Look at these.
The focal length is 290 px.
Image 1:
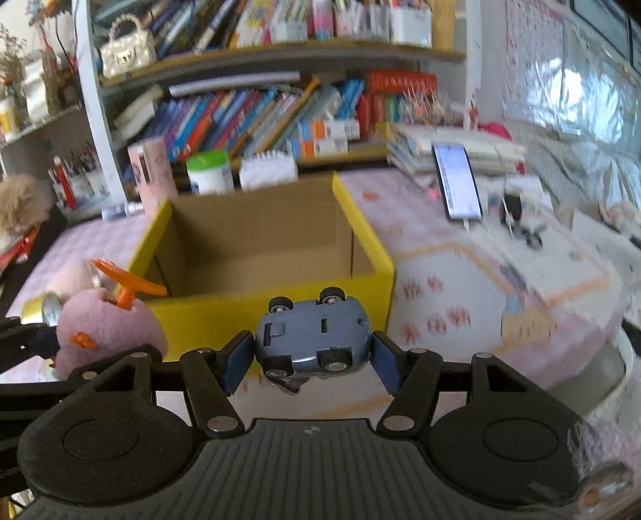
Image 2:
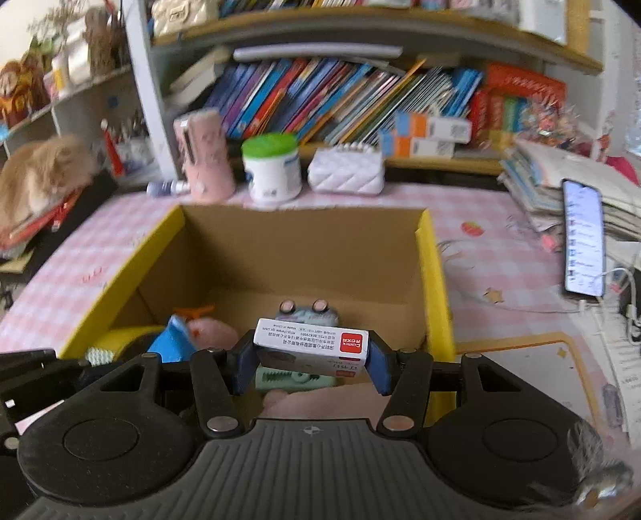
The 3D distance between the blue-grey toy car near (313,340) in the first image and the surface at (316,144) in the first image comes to 26.1 inches.
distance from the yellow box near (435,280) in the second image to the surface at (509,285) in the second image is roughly 8.7 inches
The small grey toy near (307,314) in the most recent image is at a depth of 10.4 inches.
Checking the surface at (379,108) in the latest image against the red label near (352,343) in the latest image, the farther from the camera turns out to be the surface at (379,108) in the latest image.
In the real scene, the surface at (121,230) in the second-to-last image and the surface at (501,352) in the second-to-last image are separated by 28.6 inches, point to point.
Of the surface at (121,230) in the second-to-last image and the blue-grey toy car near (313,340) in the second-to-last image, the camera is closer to the blue-grey toy car near (313,340) in the second-to-last image.
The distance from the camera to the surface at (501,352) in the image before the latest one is 11.4 inches.
